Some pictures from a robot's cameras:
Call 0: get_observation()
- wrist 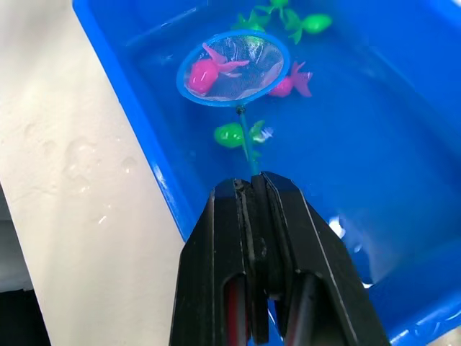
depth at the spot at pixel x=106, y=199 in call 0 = 9.1 inches.
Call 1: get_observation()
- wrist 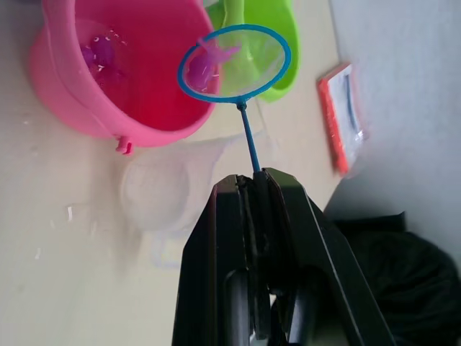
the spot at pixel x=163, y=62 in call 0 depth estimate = 9.6 inches.
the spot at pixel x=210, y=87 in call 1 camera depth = 7.5 inches.
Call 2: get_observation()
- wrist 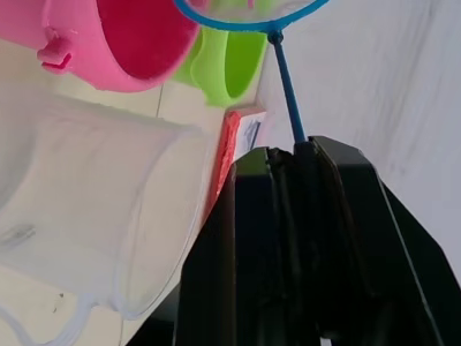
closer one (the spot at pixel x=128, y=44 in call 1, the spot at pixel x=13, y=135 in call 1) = The spot at pixel x=13, y=135 in call 1.
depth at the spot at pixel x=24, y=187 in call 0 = 9.9 inches.
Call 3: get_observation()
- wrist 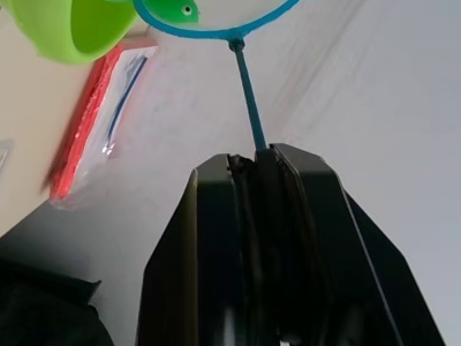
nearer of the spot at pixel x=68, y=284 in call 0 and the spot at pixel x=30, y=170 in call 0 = The spot at pixel x=68, y=284 in call 0.
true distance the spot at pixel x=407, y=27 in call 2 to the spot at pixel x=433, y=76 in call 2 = 3.9 inches.
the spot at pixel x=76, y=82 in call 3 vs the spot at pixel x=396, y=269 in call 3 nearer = The spot at pixel x=396, y=269 in call 3.
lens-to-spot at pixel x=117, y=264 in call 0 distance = 8.2 inches.
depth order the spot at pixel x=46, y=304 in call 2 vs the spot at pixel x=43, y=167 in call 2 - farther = The spot at pixel x=46, y=304 in call 2.
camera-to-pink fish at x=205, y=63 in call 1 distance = 7.7 inches.
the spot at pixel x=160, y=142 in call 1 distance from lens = 7.1 inches.
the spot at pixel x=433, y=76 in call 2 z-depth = 27.1 inches.
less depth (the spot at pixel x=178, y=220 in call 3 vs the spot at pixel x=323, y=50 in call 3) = The spot at pixel x=178, y=220 in call 3.
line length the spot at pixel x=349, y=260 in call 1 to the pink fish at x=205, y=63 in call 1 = 6.7 inches.
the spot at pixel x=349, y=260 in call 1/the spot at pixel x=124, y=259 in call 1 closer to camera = The spot at pixel x=349, y=260 in call 1.
